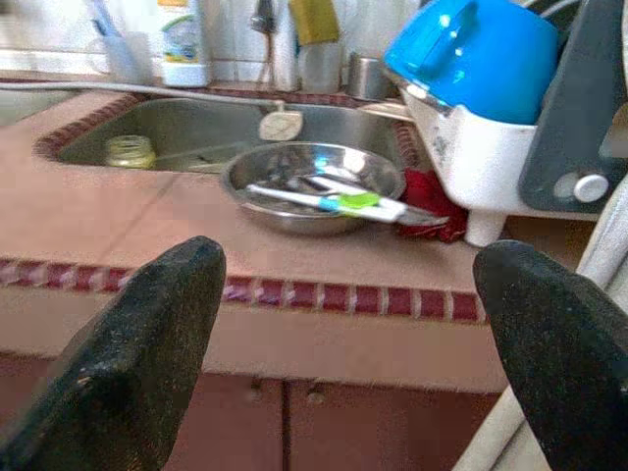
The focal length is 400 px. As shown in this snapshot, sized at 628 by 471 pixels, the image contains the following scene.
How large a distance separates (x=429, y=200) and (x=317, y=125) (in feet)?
1.354

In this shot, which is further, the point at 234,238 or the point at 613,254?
the point at 234,238

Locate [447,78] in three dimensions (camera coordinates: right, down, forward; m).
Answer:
(0.097, -0.111, 0.285)

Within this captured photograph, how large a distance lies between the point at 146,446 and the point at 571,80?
0.218 metres

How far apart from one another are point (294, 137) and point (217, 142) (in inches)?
5.43

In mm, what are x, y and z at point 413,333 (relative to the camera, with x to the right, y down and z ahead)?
(61, 62, 240)

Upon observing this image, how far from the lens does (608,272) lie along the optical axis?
19.5cm

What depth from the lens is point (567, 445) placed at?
0.068 m

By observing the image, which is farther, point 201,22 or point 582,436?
point 201,22

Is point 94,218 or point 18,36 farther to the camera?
point 18,36

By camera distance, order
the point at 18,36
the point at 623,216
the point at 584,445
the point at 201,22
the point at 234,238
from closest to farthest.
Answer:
the point at 584,445 → the point at 623,216 → the point at 234,238 → the point at 201,22 → the point at 18,36

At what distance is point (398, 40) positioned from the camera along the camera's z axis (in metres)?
0.335

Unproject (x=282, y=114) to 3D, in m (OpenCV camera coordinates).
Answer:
(-0.053, -0.193, 0.652)

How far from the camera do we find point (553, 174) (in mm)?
212

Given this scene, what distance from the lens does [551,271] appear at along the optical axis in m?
0.078

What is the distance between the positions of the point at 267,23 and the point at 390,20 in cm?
19.8

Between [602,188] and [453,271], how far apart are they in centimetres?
9.1

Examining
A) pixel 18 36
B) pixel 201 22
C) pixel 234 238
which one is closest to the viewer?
pixel 234 238

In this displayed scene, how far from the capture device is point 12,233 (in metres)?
0.275

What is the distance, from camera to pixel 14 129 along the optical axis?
1.553 ft

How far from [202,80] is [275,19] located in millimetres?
159

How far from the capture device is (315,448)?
0.435 m

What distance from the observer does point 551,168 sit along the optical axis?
0.690ft
